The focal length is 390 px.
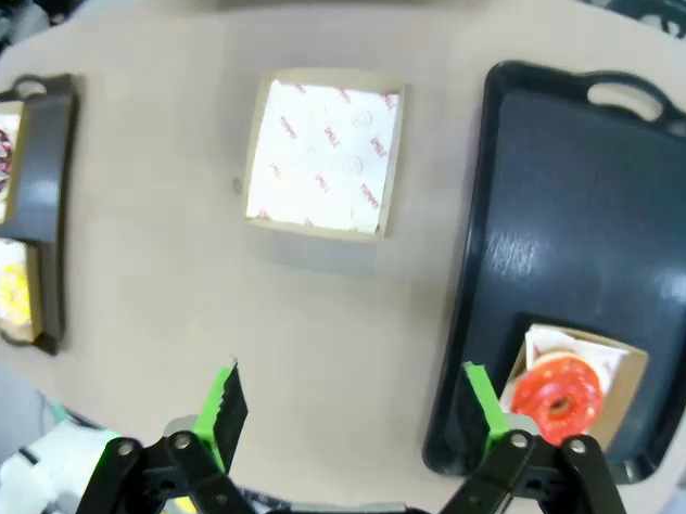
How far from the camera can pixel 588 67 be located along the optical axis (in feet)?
0.96

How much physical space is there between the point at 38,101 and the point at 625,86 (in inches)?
29.48

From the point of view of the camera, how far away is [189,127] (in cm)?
38.1

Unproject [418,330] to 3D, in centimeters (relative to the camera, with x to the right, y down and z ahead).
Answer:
(7.0, 6.7, 35.4)

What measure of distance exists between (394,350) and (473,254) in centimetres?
11.7

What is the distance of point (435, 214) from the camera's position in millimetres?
339

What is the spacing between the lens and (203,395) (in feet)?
1.36

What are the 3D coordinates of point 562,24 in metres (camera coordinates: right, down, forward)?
(0.211, -0.227, 0.292)

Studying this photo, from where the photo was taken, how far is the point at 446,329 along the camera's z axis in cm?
34.8

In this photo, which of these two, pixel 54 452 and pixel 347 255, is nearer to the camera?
pixel 347 255

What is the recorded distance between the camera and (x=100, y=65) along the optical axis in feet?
1.33

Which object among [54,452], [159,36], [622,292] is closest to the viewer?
[622,292]

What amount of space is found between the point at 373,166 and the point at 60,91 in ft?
1.52

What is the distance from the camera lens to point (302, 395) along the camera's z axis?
0.39m

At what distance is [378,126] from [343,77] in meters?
0.06

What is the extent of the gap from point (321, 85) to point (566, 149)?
0.23 meters

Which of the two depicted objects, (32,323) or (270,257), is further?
(32,323)

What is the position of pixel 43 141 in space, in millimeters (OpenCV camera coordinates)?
(-431, -169, 435)

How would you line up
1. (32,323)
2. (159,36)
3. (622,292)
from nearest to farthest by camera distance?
(622,292) → (159,36) → (32,323)

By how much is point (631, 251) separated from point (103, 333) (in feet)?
1.98

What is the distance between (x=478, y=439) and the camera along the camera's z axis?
0.327ft

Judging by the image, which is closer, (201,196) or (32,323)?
(201,196)

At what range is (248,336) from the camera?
0.39 metres
